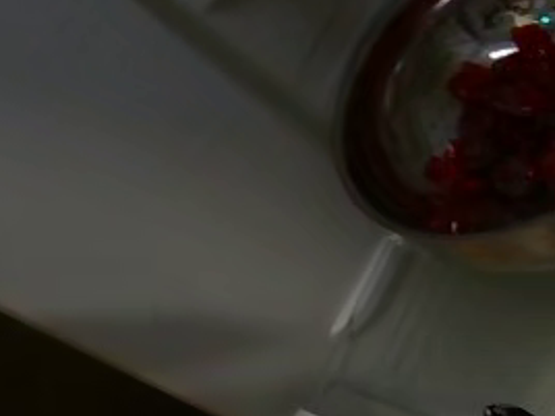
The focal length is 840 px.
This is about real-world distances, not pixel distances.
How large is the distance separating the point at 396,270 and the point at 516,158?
0.101 meters

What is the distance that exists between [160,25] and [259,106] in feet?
0.183

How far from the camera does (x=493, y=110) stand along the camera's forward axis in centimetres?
38.5

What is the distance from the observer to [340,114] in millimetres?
390

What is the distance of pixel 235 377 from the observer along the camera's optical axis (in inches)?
16.19

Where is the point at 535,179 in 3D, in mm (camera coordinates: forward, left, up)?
(351, -110, 13)

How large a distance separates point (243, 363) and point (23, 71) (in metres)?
0.167

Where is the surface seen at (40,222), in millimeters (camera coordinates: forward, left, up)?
(345, 90, -7)

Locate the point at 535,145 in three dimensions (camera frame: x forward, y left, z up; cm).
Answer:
(36.1, -11.3, 2.8)

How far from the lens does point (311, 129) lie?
0.399 metres

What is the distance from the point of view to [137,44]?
35.2 cm

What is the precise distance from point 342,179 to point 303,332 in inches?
3.74

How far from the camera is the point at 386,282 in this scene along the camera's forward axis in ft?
1.436

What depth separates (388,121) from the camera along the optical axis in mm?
393

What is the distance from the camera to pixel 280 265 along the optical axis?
41.0cm

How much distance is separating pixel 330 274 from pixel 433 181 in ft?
0.259

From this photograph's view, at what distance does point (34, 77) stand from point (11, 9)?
24 millimetres

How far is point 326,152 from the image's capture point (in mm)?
406
